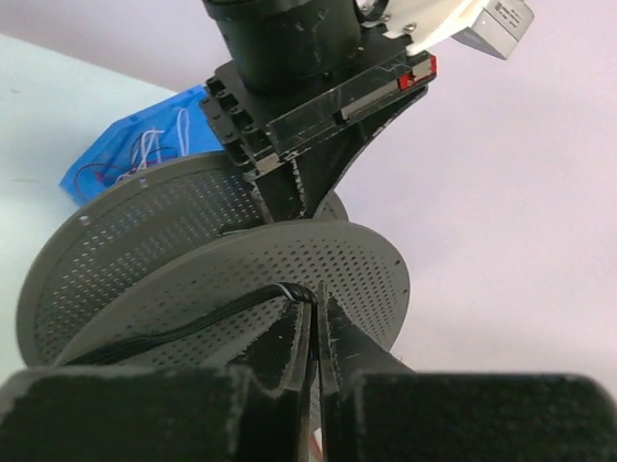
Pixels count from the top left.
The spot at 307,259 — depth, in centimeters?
About 17.5 cm.
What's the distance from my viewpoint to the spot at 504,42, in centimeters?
Somewhere near 20.4 cm.
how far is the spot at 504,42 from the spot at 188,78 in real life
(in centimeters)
Straight line: 72.3 cm.
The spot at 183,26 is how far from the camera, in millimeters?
Depth: 728 mm.
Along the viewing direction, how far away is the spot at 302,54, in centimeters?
I'd estimate 17.3 cm.
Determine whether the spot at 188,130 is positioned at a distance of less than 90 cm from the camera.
Yep.
